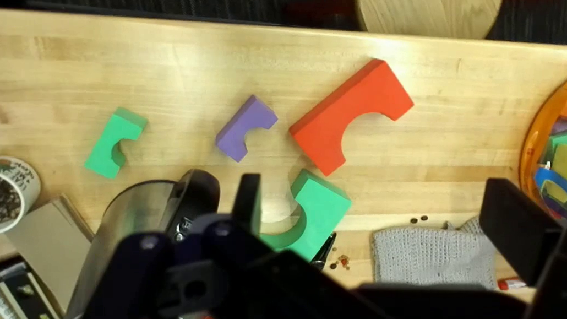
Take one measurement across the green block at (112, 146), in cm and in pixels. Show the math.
Physical size ~ 8.2 cm
Opposite edges: (98, 173), (132, 112)
Apparent size = sqrt((132 - 98)**2 + (173 - 112)**2) = 70 px
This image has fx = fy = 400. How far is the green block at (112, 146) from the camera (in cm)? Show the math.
Depth = focal length * physical size / apparent size = 400 * 8.2 / 70 = 46.9 cm
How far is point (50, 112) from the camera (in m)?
0.488
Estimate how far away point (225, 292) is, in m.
0.115
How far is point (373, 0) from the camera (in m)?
0.856
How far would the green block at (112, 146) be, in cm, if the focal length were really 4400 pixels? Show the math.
Depth = focal length * physical size / apparent size = 4400 * 8.2 / 70 = 515.4 cm
